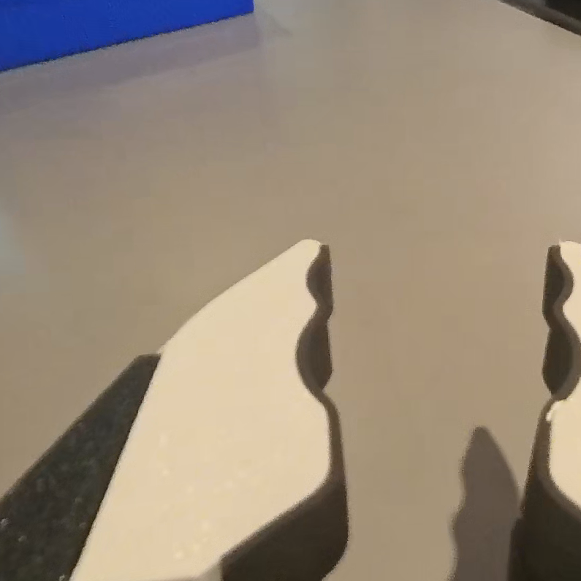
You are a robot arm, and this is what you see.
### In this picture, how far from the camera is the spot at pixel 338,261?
11.9 inches

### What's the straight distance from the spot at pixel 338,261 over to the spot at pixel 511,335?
3.9 inches

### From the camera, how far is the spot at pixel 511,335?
9.5 inches

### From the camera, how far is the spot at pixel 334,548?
3.1 inches

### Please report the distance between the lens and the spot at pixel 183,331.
4.1 inches

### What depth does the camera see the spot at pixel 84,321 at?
12.1 inches

